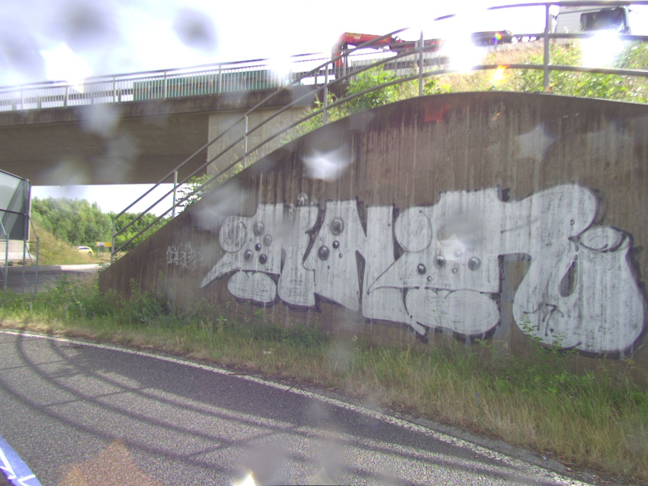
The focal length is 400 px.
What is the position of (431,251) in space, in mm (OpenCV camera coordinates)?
(1544, 120, 5826)

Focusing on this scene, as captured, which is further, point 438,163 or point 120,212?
point 120,212

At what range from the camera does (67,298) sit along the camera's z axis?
9.05m

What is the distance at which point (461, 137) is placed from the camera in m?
5.69

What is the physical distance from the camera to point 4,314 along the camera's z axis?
846 centimetres

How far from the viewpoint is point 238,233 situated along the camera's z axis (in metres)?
7.95

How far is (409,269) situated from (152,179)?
20.3 metres

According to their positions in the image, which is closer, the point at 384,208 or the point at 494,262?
the point at 494,262

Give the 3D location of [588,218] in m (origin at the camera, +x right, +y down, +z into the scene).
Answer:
(3.01, -0.28, 4.68)

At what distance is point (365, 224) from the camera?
6531 mm

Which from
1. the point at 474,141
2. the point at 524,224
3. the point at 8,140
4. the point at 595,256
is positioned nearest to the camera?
the point at 595,256

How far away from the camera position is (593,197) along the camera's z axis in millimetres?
4680

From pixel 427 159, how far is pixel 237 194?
12.6 ft

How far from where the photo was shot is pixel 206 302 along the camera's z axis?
8.24m

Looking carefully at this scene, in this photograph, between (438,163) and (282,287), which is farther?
(282,287)

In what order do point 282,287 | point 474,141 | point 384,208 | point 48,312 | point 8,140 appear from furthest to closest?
1. point 8,140
2. point 48,312
3. point 282,287
4. point 384,208
5. point 474,141

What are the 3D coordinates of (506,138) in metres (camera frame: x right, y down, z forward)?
(2.38, -1.33, 5.33)

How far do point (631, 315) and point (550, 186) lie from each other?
1610 millimetres

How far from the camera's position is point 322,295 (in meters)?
6.87

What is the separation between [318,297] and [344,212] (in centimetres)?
147

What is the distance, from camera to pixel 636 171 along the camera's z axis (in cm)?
443

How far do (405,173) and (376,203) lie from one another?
0.61 metres

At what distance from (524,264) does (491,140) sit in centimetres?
164
